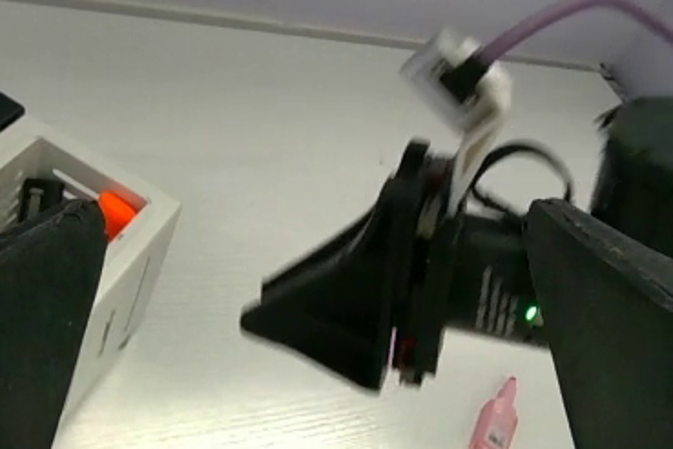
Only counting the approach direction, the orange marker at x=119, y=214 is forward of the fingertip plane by 5.2 inches.
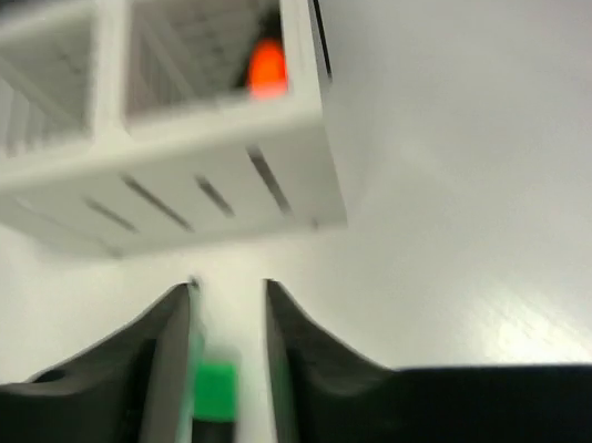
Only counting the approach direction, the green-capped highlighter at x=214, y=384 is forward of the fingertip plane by 0.8 inches.
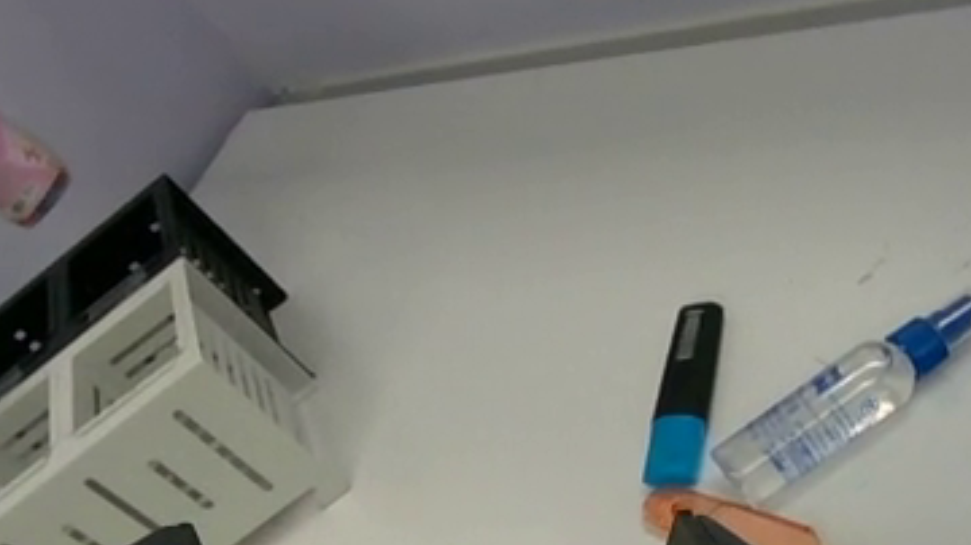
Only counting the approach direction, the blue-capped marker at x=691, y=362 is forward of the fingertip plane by 10.5 inches.
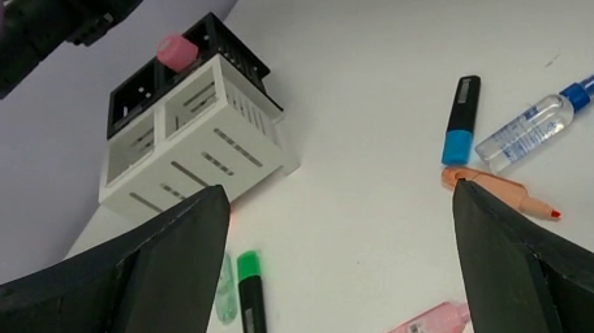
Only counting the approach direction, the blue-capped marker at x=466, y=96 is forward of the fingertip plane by 10.9 inches.
